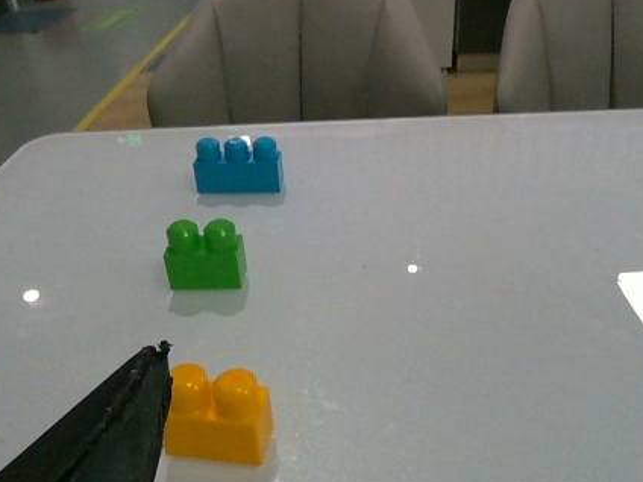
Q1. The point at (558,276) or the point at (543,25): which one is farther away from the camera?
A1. point at (543,25)

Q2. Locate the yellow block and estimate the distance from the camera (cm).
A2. (219,416), 37.4 centimetres

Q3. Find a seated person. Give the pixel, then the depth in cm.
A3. Not in view

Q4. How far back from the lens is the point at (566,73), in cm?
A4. 100.8

